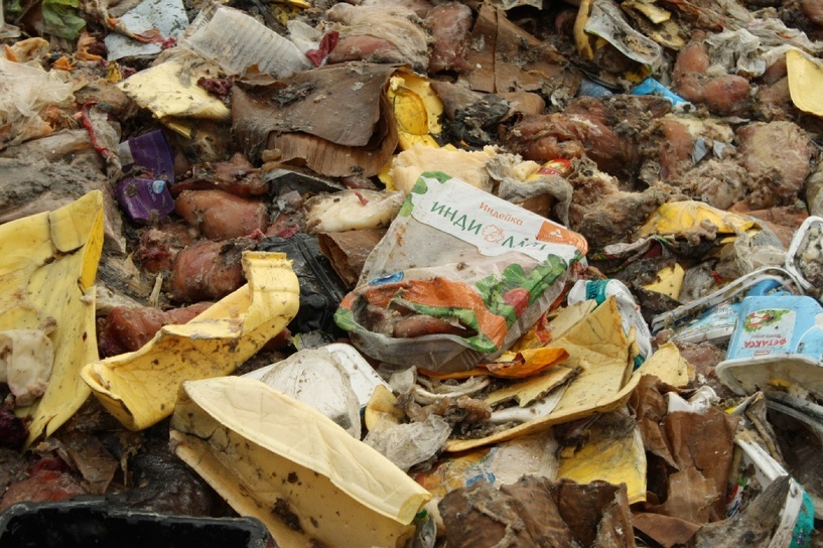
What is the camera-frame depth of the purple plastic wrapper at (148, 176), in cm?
338.9
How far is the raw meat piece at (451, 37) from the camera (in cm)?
436.3
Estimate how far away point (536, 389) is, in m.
2.473
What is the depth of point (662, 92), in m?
4.516
